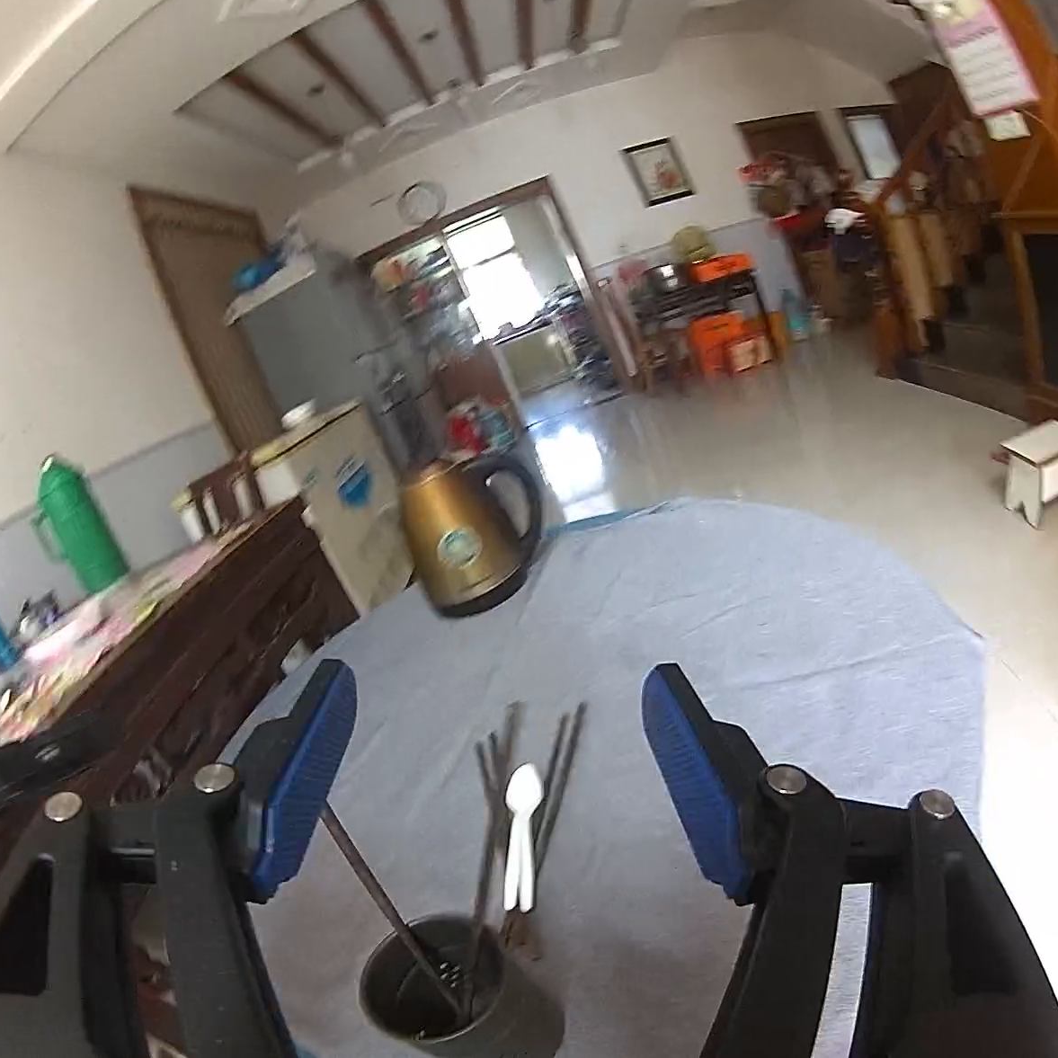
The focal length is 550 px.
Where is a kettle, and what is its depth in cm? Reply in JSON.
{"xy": [471, 556], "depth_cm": 73.9}
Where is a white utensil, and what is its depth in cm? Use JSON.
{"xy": [526, 787], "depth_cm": 41.9}
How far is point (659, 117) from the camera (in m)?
3.592
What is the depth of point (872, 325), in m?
3.550
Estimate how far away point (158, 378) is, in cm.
212.2
